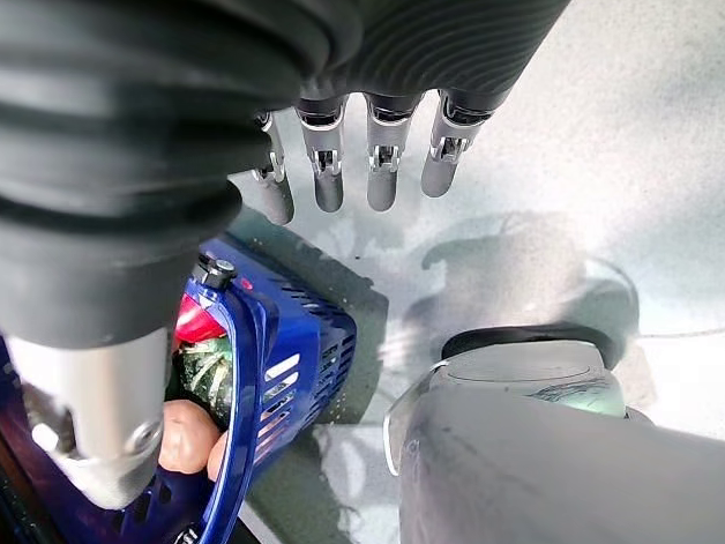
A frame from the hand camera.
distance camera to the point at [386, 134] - 15 cm
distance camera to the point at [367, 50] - 7 cm
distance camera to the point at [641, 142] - 45 cm
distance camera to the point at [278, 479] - 60 cm
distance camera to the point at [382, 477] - 55 cm
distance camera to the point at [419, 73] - 8 cm
